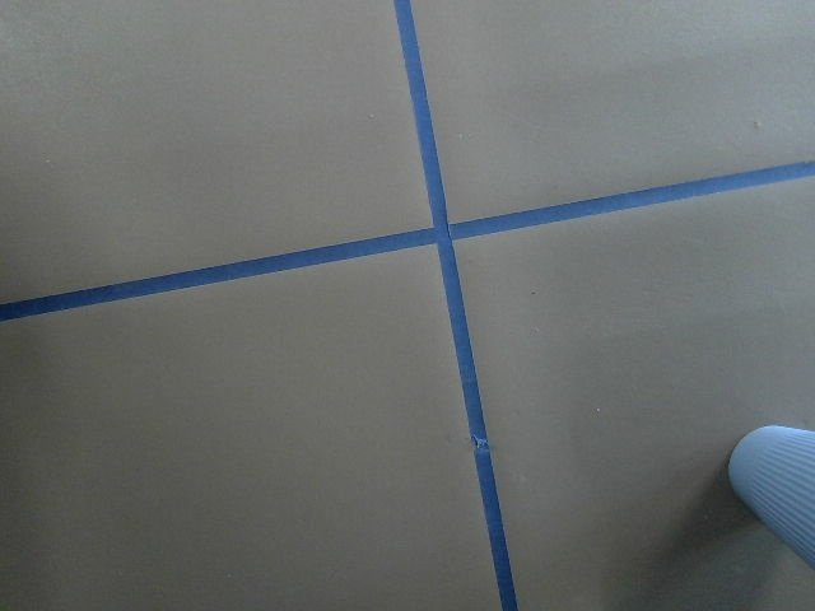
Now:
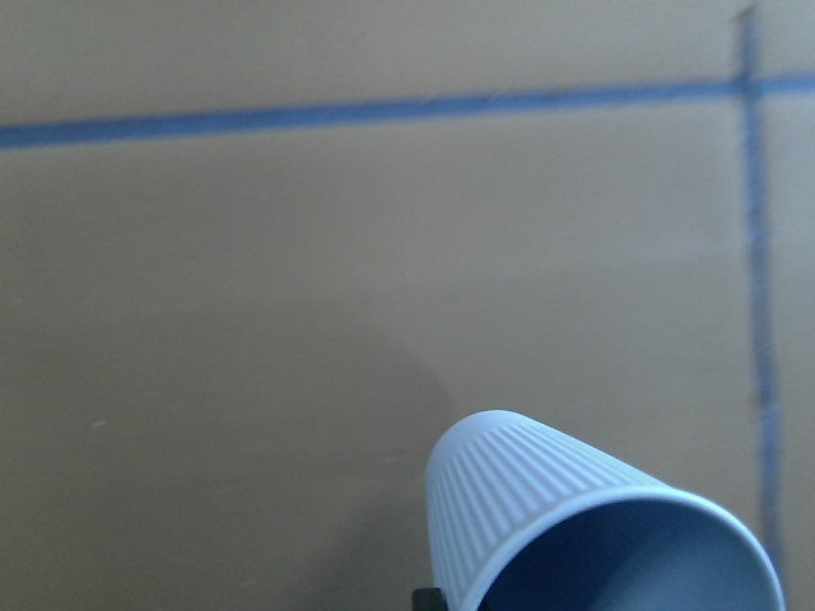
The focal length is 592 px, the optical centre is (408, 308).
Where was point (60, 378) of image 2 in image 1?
[619, 361]
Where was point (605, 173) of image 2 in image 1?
out of view
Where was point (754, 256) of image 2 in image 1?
out of view
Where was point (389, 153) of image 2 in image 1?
out of view
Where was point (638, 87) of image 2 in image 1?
out of view
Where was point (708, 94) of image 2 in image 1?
out of view
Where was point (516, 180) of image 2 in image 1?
out of view
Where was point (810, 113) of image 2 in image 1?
out of view
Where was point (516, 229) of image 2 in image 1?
out of view
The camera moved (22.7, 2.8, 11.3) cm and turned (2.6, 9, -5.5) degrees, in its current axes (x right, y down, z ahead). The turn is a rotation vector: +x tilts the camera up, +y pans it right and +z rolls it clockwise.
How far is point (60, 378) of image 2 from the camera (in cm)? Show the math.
Match in image 1: (619, 361)
Lens distortion: small
Corrected for the turn = (619, 361) rotated by (-2.6, -9, 5.5) degrees = (513, 400)
Parallax in x = 513 - 60 = 453 px
Pixels from centre = 513 - 408 = 105 px
Depth = (focal length * move right - pixels from centre * move ahead) / parallax = (592 * 22.7 - 105 * 11.3) / 453 = (13438.4 - 1186.5) / 453 = 12251.9 / 453 = 27.0 cm
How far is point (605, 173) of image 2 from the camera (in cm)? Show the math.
Match in image 1: out of view, so can't triangulate
Depth ~ 31.5 cm
